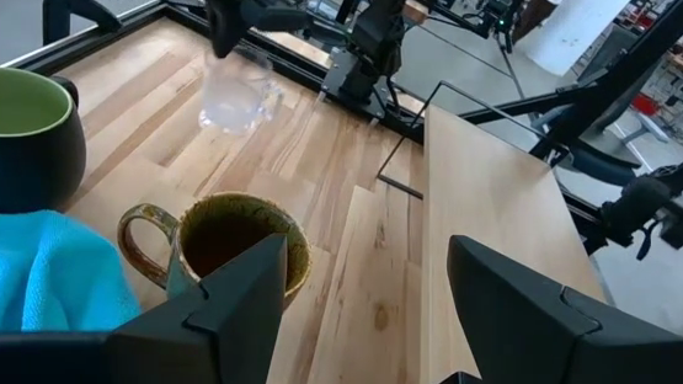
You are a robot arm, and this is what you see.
**Question:** Putting the brown mug at (230,219) into the spot the teal mug at (14,153) currently occupies means moving it which way in the image, left or right?
**Answer:** left

**Question:** For someone behind the camera facing the same way, is the brown mug at (230,219) on their right-hand side?
**Answer:** no

